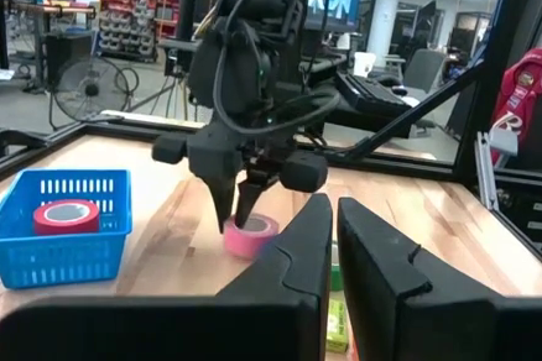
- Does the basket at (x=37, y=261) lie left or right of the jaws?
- Left
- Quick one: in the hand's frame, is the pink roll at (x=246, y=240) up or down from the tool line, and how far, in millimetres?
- Down by 203 mm
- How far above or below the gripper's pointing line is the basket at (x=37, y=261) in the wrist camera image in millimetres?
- Down by 165 mm
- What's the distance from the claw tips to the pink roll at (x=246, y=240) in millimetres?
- 367 mm
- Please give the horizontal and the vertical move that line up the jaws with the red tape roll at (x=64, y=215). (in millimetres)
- Left by 268 mm / down by 167 mm
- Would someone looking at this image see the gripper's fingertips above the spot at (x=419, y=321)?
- Yes
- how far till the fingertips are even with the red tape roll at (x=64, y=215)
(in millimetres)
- 288 mm
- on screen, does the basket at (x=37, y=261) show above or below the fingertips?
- Below
